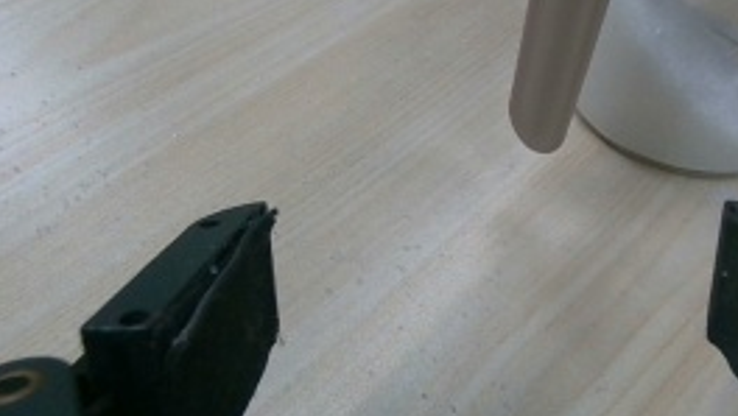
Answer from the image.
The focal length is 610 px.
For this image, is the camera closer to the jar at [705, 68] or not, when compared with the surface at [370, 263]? nope
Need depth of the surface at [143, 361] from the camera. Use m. about 0.067 metres
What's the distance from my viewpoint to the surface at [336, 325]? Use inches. about 5.7 inches
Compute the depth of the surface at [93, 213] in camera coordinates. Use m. about 0.167 metres
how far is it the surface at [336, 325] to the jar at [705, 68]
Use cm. about 14.6 centimetres
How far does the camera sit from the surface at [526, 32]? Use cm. about 12.5 centimetres
